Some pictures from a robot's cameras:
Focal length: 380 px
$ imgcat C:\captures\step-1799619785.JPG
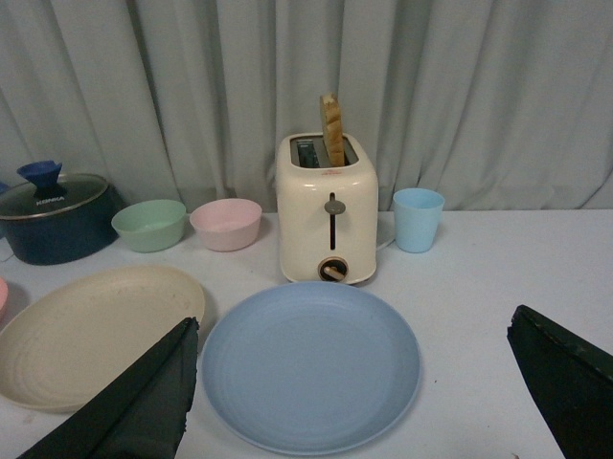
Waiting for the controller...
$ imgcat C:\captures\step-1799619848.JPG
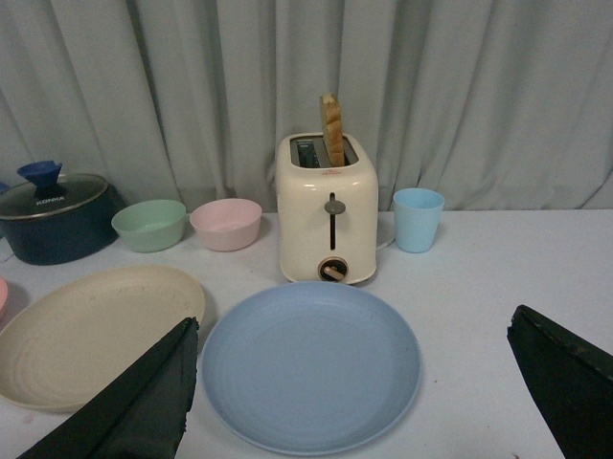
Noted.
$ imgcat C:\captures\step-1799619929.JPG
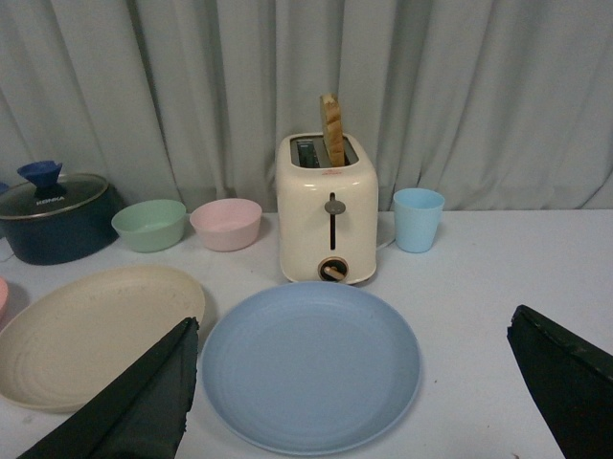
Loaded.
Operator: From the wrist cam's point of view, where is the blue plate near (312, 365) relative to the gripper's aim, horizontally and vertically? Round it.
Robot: 0 cm to the left, then 26 cm down
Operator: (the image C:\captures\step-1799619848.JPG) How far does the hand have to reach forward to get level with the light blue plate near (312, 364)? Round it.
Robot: Roughly 21 cm
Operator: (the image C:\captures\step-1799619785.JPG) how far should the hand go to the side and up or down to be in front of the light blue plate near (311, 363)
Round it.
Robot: 0 cm to the left, then 26 cm down
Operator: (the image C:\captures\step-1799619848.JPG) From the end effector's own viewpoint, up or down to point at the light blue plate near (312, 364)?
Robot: Down
